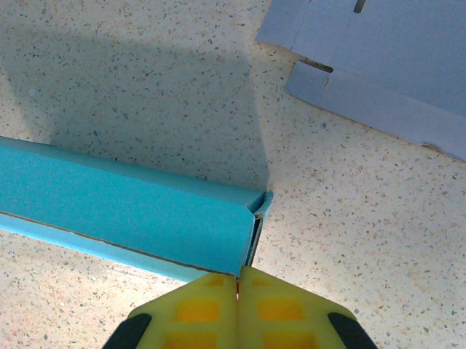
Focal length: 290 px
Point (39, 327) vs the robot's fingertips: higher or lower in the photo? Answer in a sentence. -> In the photo, point (39, 327) appears lower than the robot's fingertips.
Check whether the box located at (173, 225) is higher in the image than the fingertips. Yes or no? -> Yes.
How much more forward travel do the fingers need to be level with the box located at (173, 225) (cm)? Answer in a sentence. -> To be level with the box located at (173, 225), the gripper must still advance 0.7 cm.
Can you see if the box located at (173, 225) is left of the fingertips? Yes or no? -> Yes
